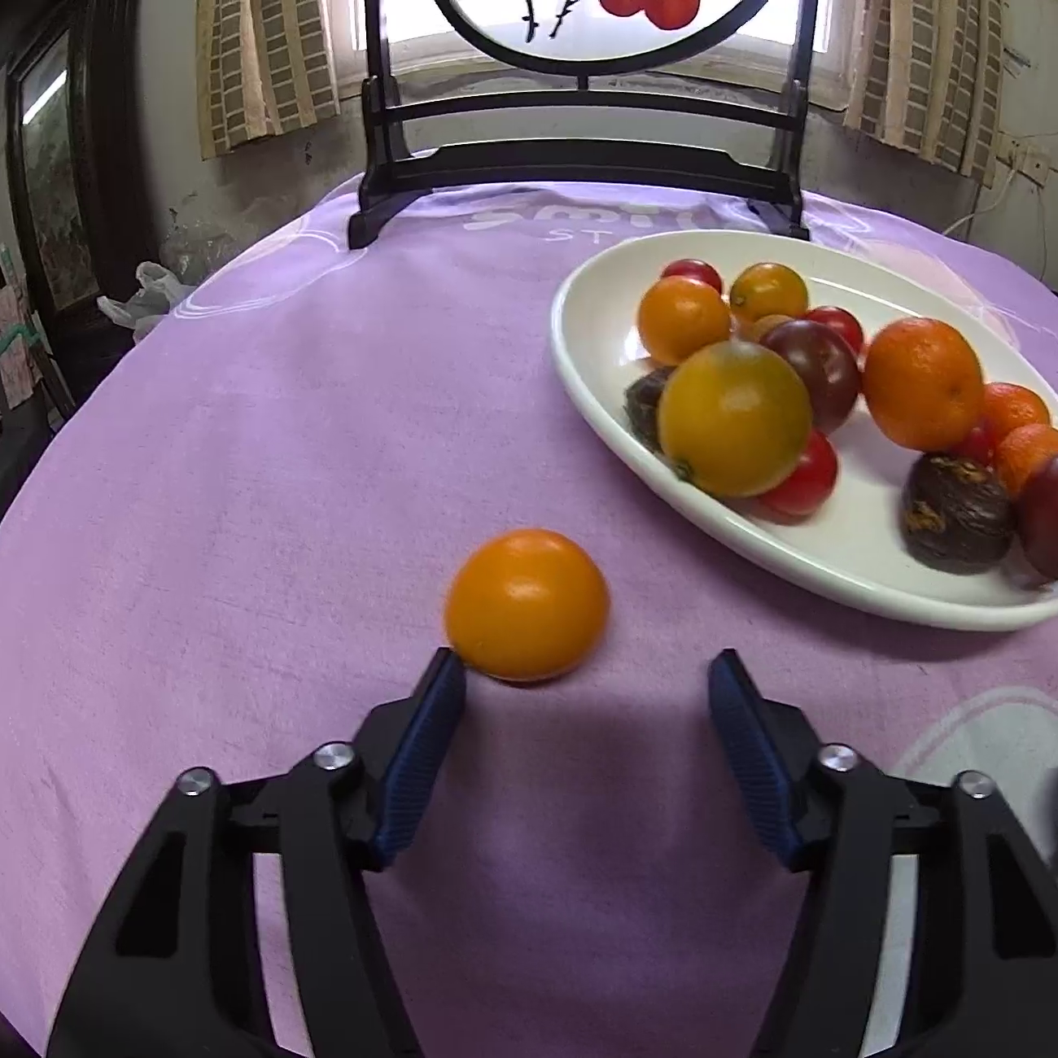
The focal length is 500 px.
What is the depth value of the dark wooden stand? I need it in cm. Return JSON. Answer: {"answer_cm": 32.5}
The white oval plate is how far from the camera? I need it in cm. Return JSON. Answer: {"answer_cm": 18.3}
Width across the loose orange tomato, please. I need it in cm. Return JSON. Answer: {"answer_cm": 3.7}
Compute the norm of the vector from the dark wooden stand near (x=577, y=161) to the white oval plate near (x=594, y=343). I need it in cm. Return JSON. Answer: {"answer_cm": 27.1}
